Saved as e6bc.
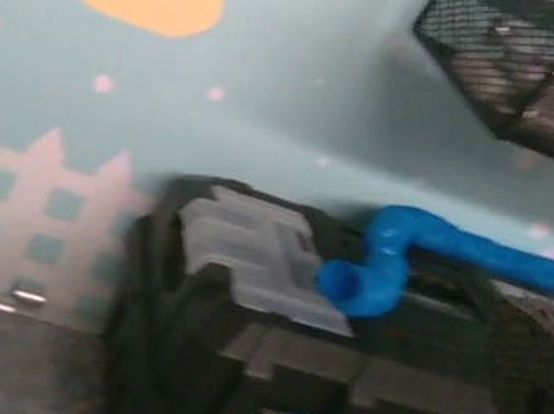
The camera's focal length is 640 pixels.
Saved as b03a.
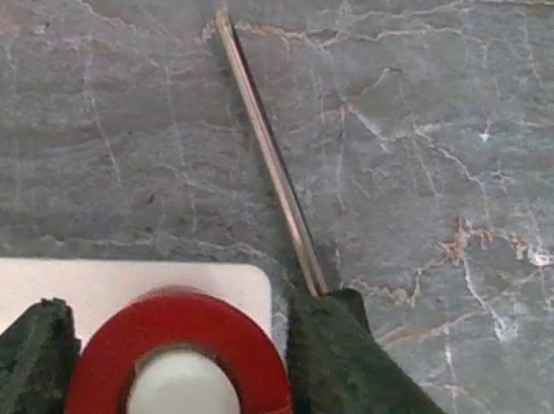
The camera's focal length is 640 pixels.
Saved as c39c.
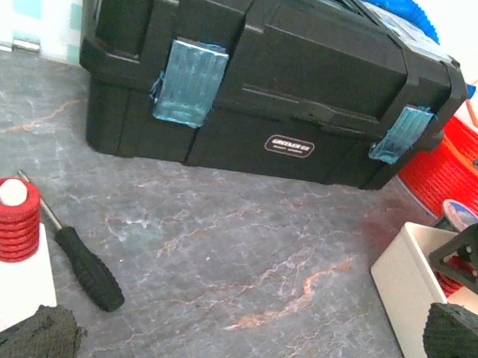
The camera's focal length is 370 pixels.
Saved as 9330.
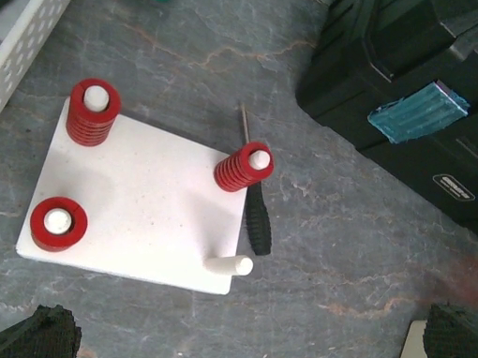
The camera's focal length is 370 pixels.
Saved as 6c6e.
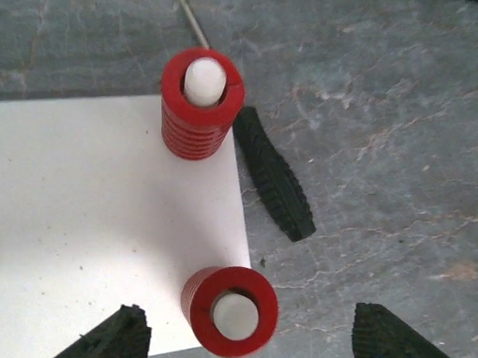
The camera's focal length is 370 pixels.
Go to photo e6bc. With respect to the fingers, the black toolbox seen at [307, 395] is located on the right.
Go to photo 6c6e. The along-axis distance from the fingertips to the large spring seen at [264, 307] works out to 2.7 cm.
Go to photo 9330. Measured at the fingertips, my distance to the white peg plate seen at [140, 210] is 21.5 cm.
